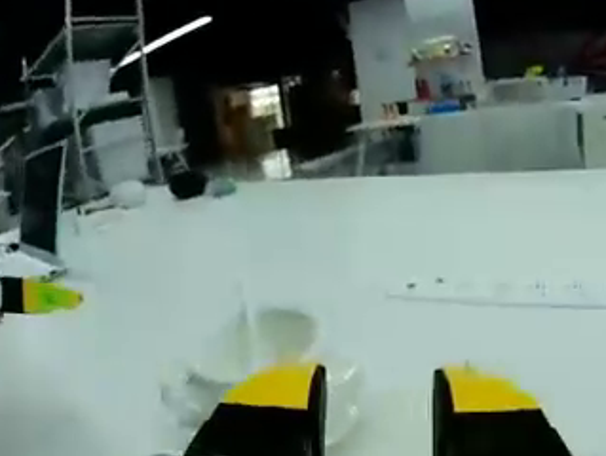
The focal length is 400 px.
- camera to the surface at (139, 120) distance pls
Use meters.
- 2.57 metres
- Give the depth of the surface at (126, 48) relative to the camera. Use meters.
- 2.79 metres
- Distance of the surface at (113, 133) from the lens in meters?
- 2.41 metres
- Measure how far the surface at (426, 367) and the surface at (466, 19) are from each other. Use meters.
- 4.00 metres
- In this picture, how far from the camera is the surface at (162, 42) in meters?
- 4.96 metres
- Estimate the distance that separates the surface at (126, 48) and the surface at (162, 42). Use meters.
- 2.51 metres
